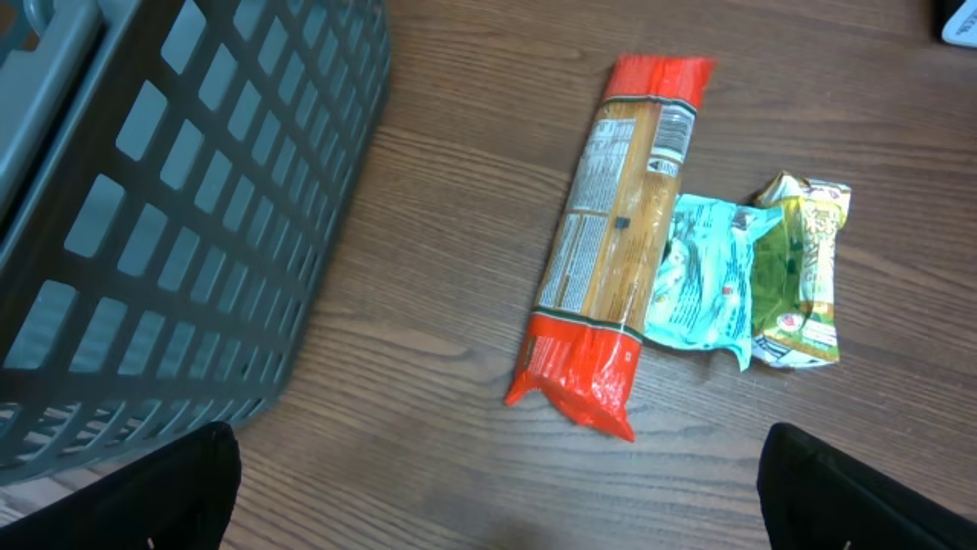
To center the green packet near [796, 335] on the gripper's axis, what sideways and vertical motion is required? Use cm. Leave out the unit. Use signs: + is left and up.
-19.4, -9.9

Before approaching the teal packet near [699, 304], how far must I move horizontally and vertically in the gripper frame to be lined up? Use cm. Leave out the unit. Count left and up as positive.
-14.3, -9.4

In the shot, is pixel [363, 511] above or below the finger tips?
below

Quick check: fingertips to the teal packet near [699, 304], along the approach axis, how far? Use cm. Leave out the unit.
22.4

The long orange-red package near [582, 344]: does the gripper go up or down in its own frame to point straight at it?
down

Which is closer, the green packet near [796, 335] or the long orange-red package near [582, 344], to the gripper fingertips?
long orange-red package

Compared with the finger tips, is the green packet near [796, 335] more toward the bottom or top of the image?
top

